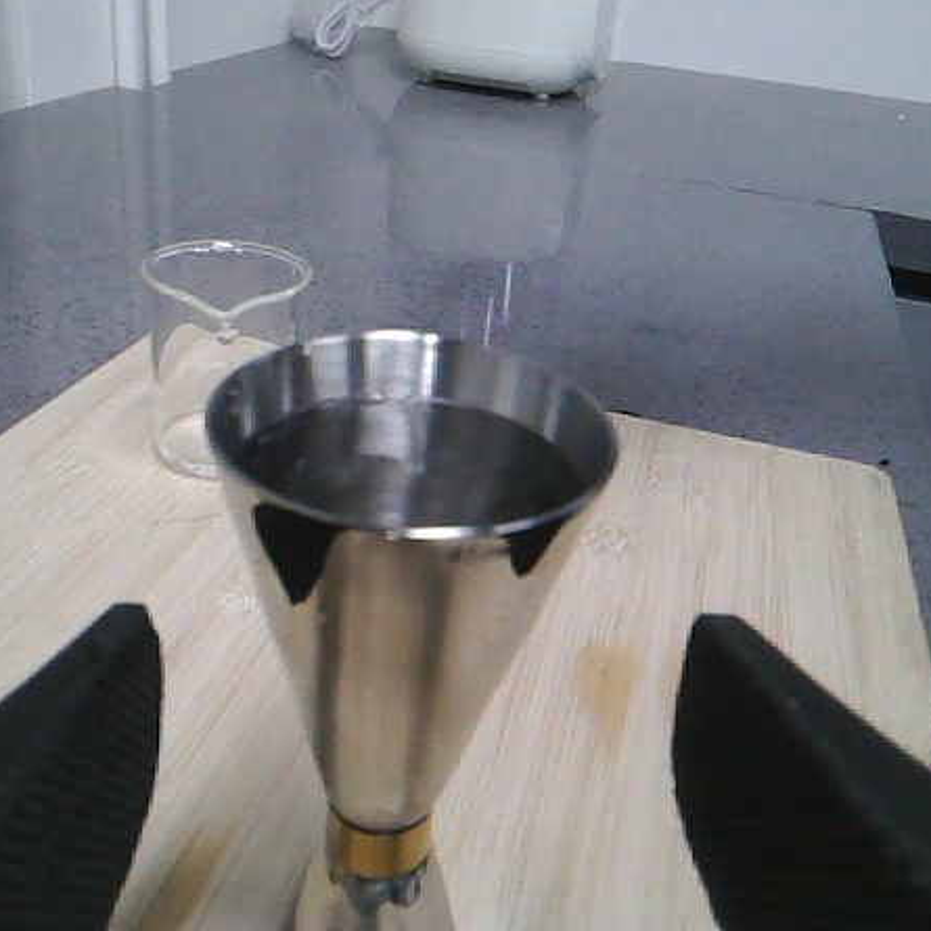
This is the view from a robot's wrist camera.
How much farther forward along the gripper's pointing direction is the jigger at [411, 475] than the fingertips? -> 0.026 m
